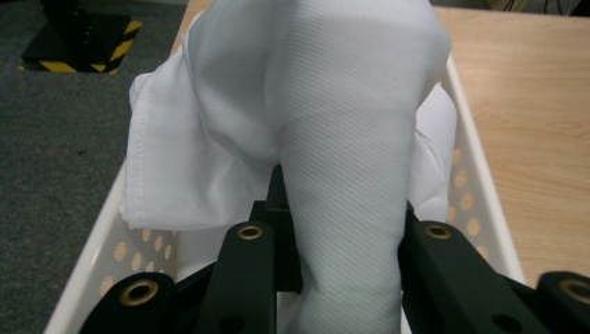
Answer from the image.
how far is it the point at (x=471, y=209) to the point at (x=521, y=73)
Report lengths in cm. No need to be exact.
Answer:
About 26 centimeters.
How far does the camera sit from the point at (x=530, y=73)? Report lengths in cm. No need to be exact.
Answer:
Depth: 32 centimeters.
what depth is the point at (x=544, y=38) at
Report lengths in cm. No need to be exact.
Answer:
Maybe 36 centimeters.
How far is the point at (x=459, y=35) away from the point at (x=106, y=66)? Report lengths in cm. No need to be exact.
Answer:
Around 124 centimeters, point to point.
